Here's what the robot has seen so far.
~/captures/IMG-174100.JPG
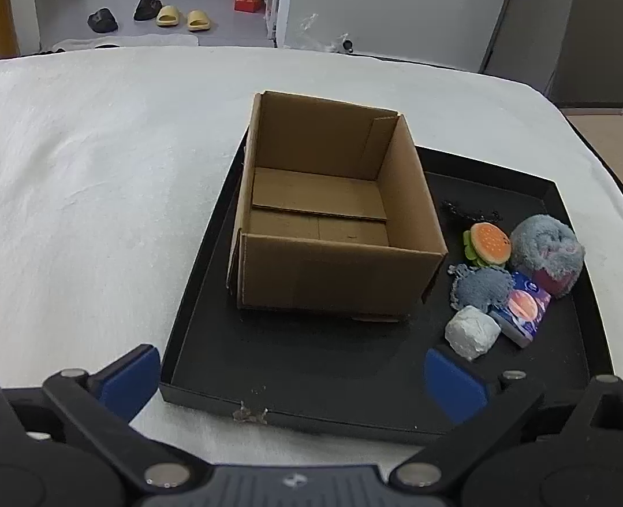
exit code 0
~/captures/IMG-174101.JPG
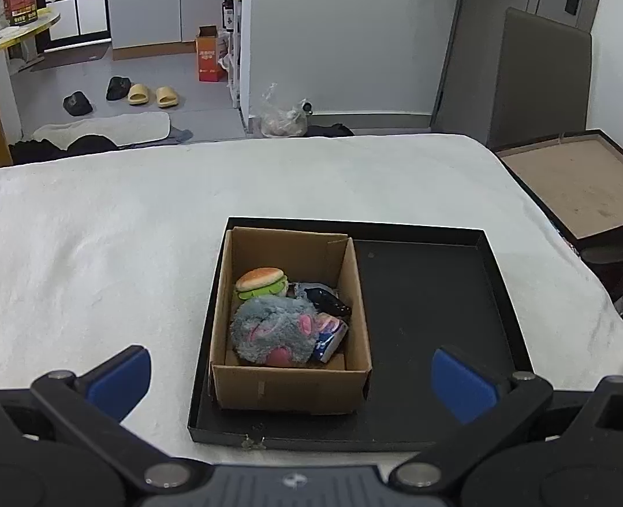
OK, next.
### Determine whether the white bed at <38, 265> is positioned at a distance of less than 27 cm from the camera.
no

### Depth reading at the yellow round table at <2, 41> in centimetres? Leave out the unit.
68.1

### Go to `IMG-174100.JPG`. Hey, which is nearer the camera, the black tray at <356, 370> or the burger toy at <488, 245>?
black tray

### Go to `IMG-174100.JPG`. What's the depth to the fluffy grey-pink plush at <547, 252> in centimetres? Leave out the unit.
37.3

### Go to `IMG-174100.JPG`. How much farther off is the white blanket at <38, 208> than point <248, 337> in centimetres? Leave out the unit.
5.7

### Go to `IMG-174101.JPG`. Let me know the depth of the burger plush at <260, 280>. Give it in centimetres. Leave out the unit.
45.5

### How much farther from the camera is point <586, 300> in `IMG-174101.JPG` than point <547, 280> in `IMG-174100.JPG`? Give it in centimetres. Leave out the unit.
18.6

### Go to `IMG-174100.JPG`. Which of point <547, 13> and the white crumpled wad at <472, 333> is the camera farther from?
point <547, 13>

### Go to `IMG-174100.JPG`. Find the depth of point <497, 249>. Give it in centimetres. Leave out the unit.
38.2

